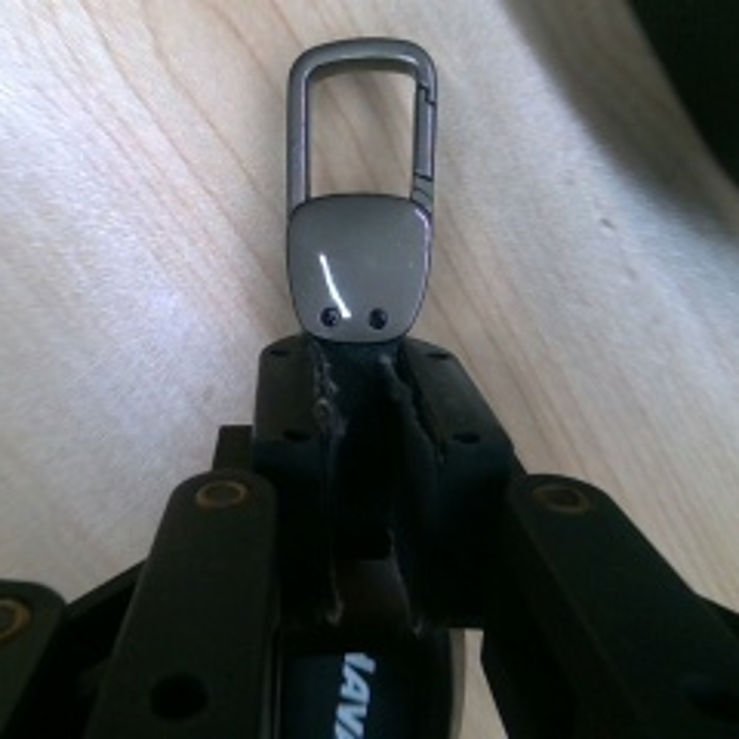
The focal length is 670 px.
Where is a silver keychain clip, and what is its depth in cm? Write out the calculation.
Location: (358, 235)
Endpoints: (361, 41), (361, 340)
Span in pixels = 340 - 41 = 299 px
Actual span: about 3.6 cm
Distance = focal length * actual span / span in pixels = 670 * 3.6 / 299 = 8.1 cm
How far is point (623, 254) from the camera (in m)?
0.111
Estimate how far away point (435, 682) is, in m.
0.087
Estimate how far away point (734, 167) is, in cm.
10.2
